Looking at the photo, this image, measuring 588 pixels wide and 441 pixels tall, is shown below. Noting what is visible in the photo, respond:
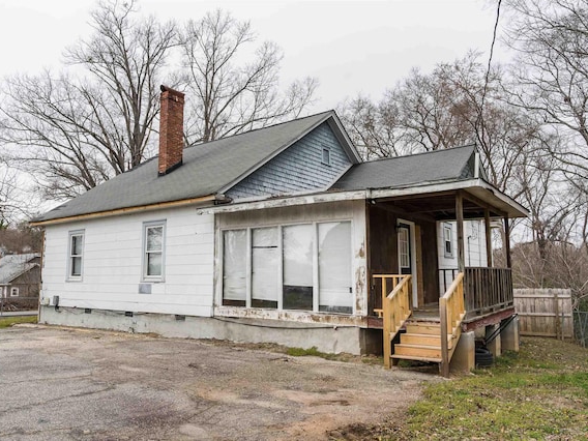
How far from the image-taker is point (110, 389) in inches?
228

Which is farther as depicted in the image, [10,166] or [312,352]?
[10,166]

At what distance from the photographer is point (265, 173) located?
1175cm

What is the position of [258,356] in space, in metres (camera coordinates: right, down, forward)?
(-0.65, 2.49, 8.33)

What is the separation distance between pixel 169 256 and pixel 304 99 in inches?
821

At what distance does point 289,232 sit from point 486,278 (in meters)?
4.02

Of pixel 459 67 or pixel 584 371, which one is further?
pixel 459 67

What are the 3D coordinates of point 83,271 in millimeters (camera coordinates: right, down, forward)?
(-6306, 1532, 13549)

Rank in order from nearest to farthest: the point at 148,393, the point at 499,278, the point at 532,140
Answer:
the point at 148,393
the point at 499,278
the point at 532,140

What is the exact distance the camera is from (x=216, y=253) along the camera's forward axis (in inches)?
405

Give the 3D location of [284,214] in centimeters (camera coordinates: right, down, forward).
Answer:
(-20, -12, 941)

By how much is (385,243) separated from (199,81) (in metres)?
24.7

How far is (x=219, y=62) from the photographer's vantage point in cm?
3077

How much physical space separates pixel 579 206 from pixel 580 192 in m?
0.97

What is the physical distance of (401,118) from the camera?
1101 inches

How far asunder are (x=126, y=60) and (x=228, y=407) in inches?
1134

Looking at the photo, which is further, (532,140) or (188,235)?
(532,140)

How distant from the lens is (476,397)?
18.6 feet

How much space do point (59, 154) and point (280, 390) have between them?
25.7 metres

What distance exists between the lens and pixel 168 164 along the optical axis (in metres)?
14.0

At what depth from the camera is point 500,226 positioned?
16260 millimetres

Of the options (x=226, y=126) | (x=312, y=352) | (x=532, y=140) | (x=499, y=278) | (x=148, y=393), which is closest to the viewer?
(x=148, y=393)

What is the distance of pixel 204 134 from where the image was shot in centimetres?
2949
